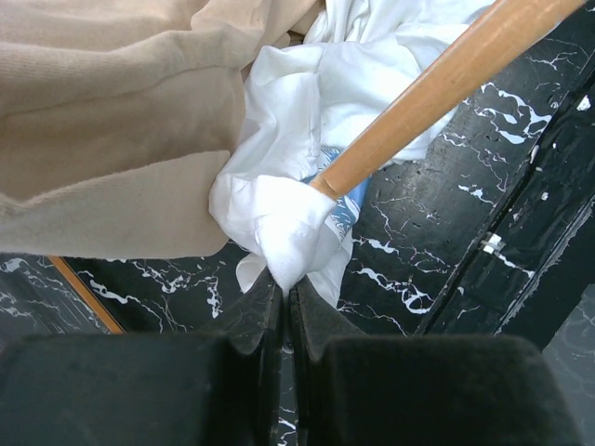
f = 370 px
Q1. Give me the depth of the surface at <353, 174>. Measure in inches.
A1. approximately 4.6 inches

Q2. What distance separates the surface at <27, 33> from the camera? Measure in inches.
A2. approximately 4.7 inches

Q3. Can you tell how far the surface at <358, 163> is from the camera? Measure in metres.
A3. approximately 0.115 metres

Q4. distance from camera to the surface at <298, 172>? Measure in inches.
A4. approximately 10.9 inches

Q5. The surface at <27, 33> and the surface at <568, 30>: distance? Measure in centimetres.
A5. approximately 43.4 centimetres

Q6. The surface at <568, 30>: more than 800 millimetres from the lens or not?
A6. no

